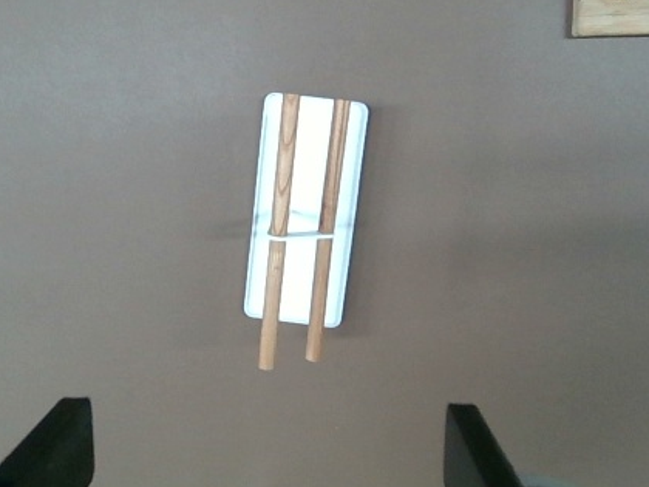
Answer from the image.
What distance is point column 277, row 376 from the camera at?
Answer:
Looks like 67.7 centimetres.
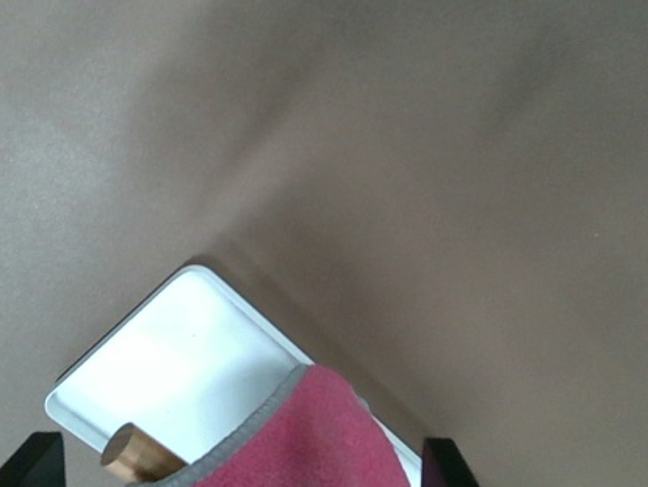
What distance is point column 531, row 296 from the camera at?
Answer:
Looks like 30.4 centimetres.
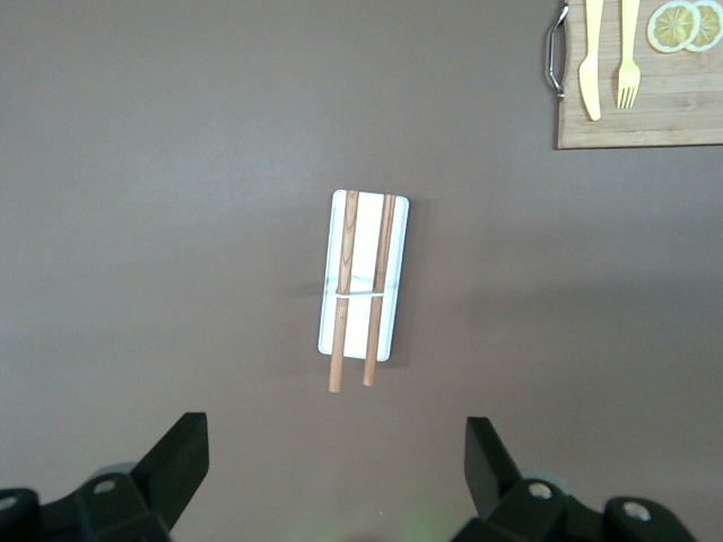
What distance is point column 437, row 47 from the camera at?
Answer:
Looks like 57.8 centimetres.
